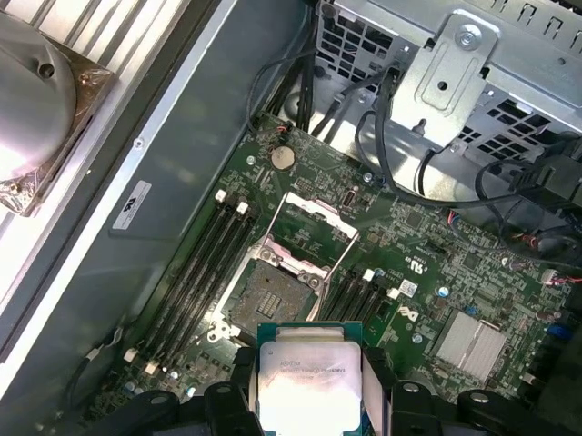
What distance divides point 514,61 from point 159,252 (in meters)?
0.281

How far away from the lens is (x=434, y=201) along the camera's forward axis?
0.297 metres

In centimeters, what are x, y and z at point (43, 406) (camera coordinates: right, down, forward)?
(-15.6, 11.7, 22.6)

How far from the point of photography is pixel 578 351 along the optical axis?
0.259m

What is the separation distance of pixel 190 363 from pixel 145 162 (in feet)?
0.638

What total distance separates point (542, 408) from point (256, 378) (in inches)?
9.83

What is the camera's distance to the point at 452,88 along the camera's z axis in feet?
0.750

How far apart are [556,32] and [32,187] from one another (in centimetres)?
42.7

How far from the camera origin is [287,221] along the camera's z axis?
307 mm

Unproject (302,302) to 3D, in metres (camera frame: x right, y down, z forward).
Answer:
(0.011, 0.066, 0.298)

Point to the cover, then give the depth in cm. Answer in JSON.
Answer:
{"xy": [323, 213], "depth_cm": 30.6}

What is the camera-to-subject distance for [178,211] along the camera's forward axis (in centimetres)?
27.0

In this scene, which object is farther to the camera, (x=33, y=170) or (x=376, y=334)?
(x=33, y=170)

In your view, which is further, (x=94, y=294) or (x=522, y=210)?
(x=522, y=210)

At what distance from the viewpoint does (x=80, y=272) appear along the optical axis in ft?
0.598

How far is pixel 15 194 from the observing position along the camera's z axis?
323mm

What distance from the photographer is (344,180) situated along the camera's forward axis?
1.013 ft

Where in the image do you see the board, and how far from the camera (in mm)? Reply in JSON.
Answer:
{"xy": [436, 263], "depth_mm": 302}

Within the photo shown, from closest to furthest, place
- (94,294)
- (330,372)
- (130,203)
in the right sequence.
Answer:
(330,372) < (130,203) < (94,294)
